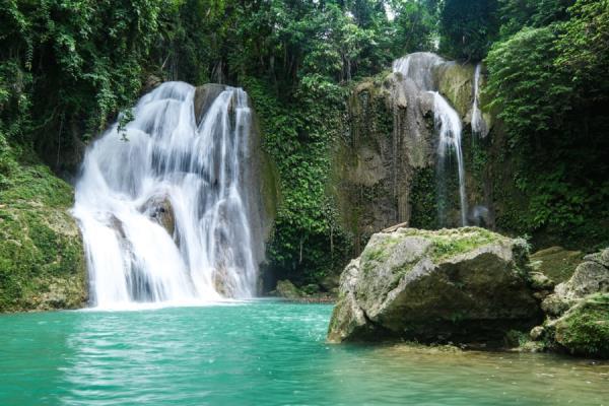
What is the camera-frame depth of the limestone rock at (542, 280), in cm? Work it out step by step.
Opposite edges: (531, 281), (553, 281)
True size across the view ≈ 29.5 cm
Size in pixels = 553 − 531 = 22 px
Focal length ≈ 530 px
Depth = focal length × true size / size in pixels = 530 × 29.5 / 22 = 710.7 cm
